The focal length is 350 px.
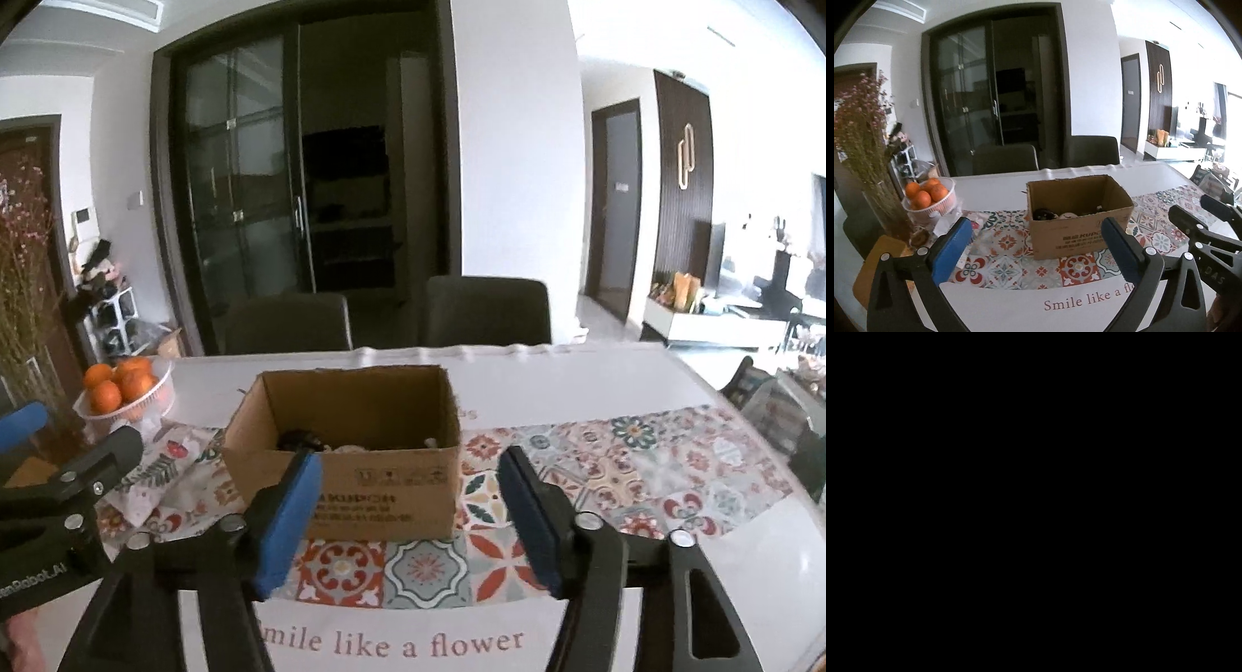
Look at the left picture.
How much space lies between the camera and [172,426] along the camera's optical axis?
0.436 meters

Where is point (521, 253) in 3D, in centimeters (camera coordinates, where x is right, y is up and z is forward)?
(49.5, 38.5, 151.5)

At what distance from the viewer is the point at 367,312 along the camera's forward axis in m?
2.184

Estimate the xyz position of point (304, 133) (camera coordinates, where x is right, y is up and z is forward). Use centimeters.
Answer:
(-53.4, 102.2, 146.0)

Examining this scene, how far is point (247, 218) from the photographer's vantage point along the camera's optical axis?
1.539 m

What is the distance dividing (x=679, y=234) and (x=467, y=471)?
112.62 inches

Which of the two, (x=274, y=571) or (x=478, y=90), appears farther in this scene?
(x=478, y=90)

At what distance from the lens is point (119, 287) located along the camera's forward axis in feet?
4.654

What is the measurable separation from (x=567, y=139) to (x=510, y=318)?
1.025 meters

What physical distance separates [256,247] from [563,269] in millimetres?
1535

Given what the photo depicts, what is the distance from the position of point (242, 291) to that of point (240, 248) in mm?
234

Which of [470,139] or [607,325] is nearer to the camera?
[470,139]

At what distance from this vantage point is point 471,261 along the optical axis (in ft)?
5.008

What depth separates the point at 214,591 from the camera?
1.86 inches

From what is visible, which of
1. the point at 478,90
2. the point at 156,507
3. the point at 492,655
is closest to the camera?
the point at 492,655

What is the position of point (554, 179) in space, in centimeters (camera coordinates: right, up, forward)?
(63.8, 72.1, 136.6)

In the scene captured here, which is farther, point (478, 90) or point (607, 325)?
point (607, 325)

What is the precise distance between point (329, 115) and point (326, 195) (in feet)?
1.417

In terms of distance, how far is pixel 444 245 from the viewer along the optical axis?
1.594 m

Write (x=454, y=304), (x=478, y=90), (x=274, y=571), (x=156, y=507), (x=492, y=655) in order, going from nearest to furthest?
(x=274, y=571), (x=492, y=655), (x=156, y=507), (x=454, y=304), (x=478, y=90)

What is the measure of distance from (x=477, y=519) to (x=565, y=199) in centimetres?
148.5

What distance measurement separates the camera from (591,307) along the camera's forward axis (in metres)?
3.170

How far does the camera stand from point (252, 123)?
133.3 centimetres
